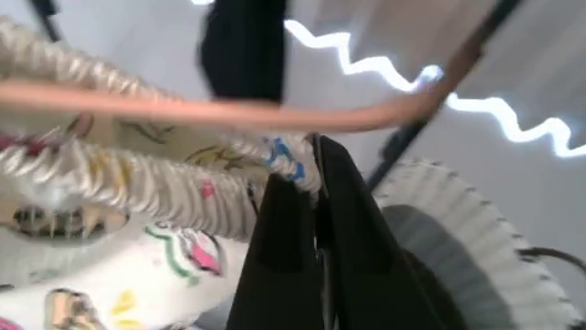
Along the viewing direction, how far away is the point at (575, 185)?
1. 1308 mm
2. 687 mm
1
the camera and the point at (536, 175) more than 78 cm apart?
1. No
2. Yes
2
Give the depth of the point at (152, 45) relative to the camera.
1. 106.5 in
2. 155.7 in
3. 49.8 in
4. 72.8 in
3
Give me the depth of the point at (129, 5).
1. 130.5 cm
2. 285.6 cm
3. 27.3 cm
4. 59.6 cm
1
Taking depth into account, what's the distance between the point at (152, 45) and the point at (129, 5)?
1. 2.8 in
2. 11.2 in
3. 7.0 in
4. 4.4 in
3
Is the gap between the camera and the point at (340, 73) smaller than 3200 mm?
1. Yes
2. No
1
